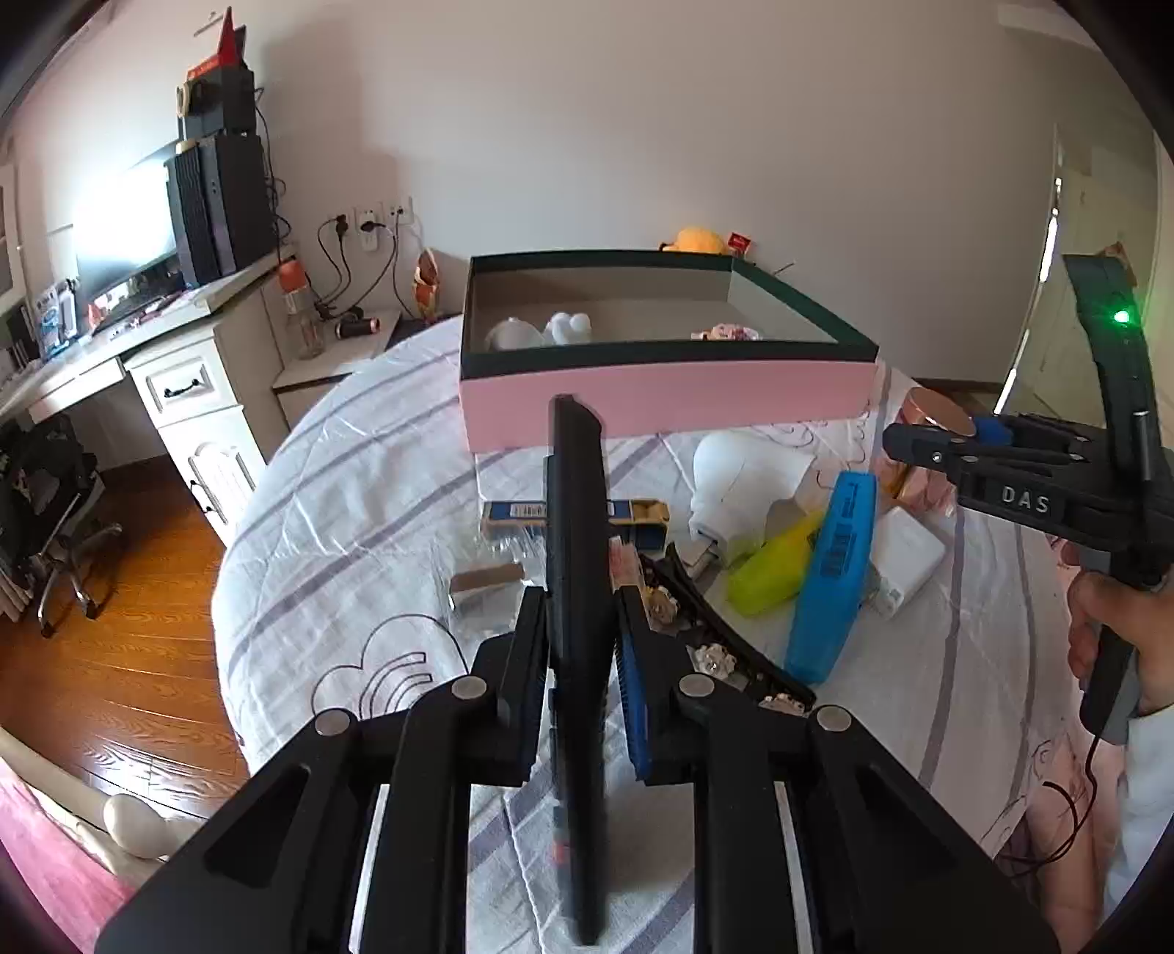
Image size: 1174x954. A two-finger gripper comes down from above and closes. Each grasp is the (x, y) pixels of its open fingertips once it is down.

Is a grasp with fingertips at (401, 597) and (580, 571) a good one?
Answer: Yes

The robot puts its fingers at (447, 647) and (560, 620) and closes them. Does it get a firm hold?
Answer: No

